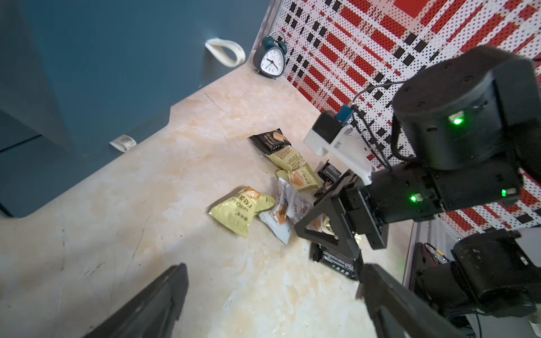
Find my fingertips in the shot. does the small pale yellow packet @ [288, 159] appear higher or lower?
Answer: higher
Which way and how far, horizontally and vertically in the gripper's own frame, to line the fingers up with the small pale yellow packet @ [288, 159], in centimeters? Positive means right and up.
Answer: [2.8, -5.7]
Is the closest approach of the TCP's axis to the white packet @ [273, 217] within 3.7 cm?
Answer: no
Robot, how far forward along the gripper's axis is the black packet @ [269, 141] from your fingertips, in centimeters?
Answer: 29.2
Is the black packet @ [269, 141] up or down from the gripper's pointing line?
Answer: down
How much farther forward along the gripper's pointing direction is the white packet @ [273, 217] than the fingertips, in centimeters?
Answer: 14.6
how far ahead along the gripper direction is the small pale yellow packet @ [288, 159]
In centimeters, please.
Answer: 25.5
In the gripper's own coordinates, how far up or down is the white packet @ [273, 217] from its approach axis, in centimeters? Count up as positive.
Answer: -9.2
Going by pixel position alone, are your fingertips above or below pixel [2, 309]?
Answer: above
